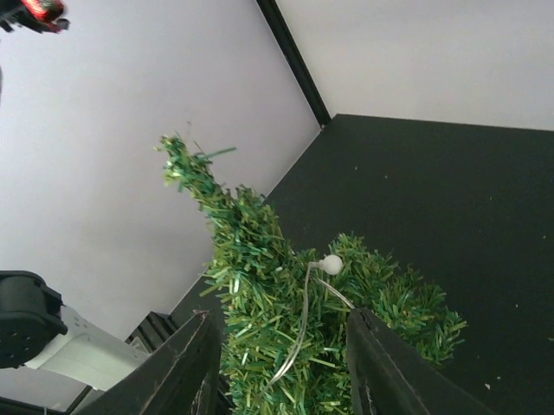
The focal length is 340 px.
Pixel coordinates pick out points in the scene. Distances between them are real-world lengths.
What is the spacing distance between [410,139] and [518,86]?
0.23m

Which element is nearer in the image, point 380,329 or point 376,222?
point 380,329

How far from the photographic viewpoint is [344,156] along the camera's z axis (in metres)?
0.86

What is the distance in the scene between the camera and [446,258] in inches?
22.43

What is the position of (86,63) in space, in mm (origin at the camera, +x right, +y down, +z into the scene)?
(-345, -268, 619)

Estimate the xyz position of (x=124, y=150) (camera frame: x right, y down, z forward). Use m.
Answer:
(-0.310, -0.122, 0.701)

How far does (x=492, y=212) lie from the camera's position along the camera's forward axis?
1.908ft

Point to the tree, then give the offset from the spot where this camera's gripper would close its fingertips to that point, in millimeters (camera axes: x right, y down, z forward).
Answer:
(260,259), offset (-10, -5, 92)

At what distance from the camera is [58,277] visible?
2.246ft

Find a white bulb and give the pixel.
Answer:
[330, 264]

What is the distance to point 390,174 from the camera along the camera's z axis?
75.1 cm

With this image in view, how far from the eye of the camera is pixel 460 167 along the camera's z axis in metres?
0.67

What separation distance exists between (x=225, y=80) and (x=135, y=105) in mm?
225

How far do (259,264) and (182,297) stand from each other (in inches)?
30.30

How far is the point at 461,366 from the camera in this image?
46.5 cm

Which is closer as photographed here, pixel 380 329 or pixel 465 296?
pixel 380 329

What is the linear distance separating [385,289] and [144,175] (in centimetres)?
62.3

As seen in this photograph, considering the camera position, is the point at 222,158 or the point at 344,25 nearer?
the point at 344,25

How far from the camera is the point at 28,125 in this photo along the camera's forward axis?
58.8 cm
